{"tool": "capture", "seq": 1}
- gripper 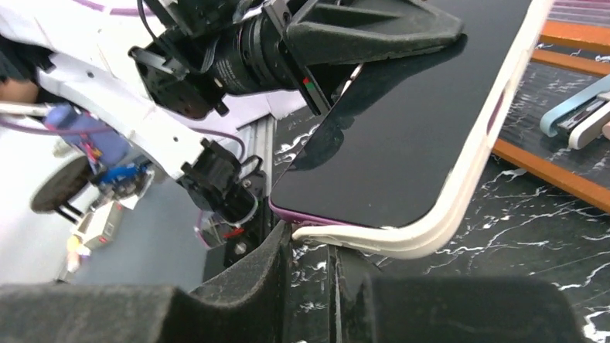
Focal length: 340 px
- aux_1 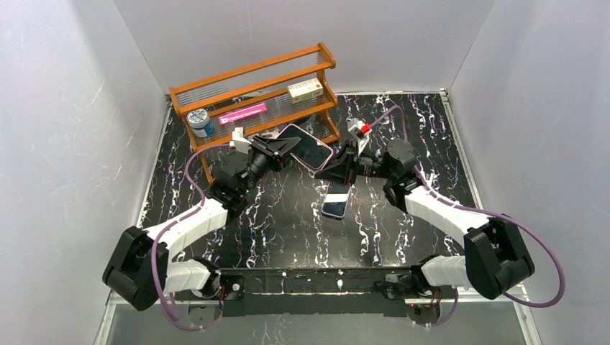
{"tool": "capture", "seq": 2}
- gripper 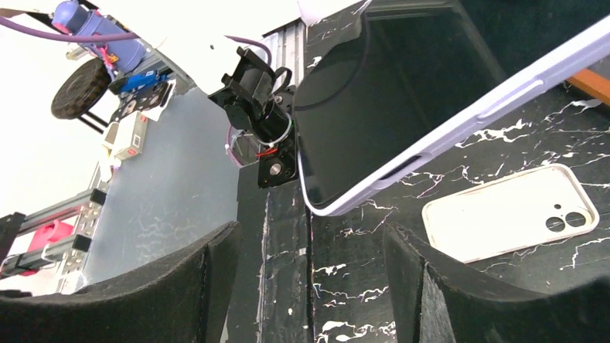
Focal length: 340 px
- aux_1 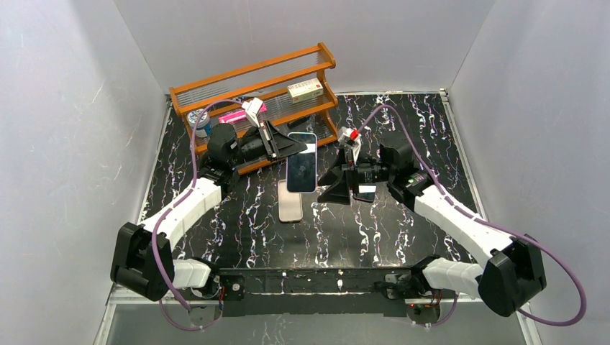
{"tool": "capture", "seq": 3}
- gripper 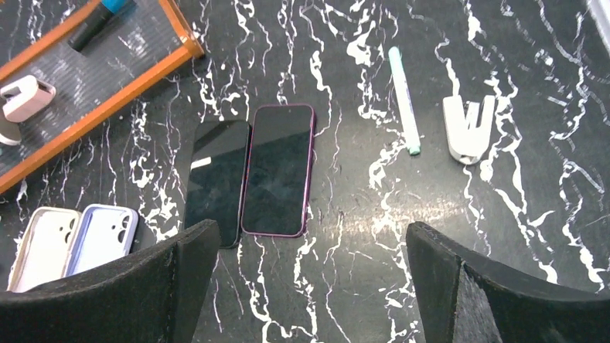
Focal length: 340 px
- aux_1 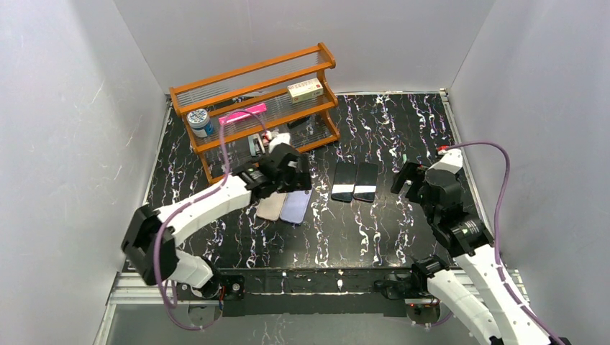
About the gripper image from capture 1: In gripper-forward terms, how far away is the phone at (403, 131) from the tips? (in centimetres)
0.6
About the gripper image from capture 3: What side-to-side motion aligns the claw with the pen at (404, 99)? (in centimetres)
right: 9.0
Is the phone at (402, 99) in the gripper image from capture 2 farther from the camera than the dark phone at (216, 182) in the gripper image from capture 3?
No
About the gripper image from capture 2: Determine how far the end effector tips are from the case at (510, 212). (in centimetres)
27.4
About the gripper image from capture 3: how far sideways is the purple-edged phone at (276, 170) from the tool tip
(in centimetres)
left: 4.6
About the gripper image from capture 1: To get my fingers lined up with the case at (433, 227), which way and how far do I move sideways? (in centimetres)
right: 3.4
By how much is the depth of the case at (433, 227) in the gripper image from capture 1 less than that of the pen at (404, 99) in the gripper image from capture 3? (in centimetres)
26.5
